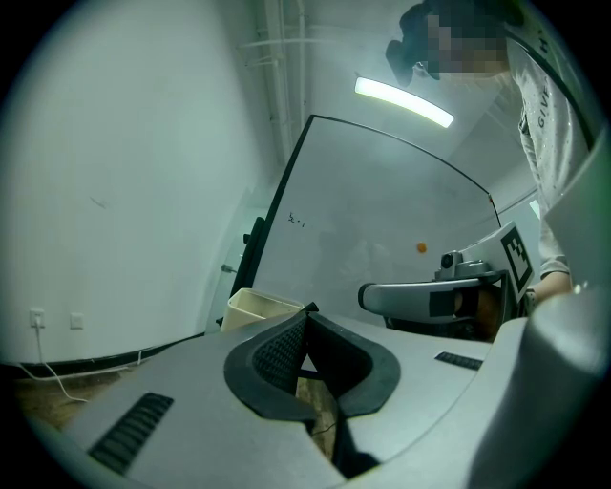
> Who's closer to the camera, the spot at pixel [263, 187] or the spot at pixel [405, 149]? Tell me briefly.
The spot at pixel [405, 149], it seems.
> How far is the spot at pixel [258, 236] to the spot at pixel [210, 244]? Tell me briefly.
About 1.50 metres, straight-line.
> Compute the depth of the spot at pixel [258, 236] in camera coordinates. Tell me briefly.
Close to 0.34 metres.
